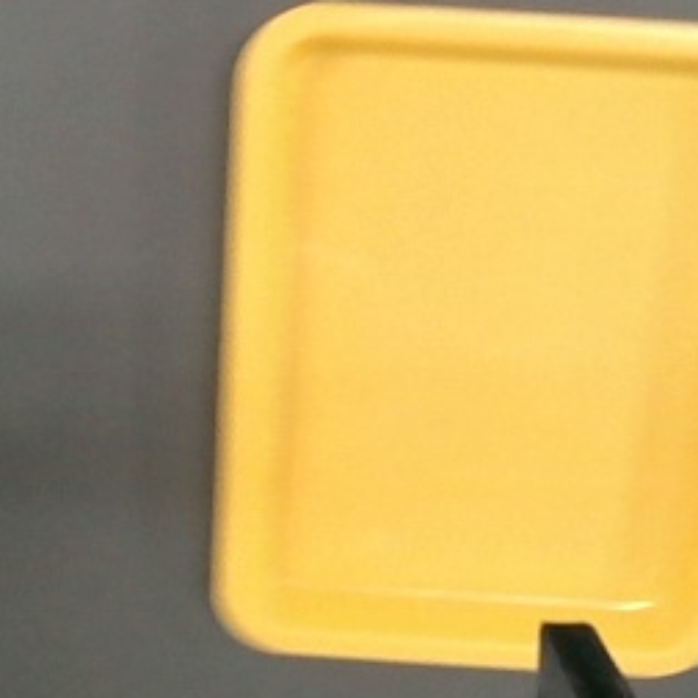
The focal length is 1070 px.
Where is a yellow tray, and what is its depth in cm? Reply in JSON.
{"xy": [517, 246], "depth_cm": 52.9}
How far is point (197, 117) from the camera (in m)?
0.52
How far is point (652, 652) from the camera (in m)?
0.56
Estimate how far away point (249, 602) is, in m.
0.56
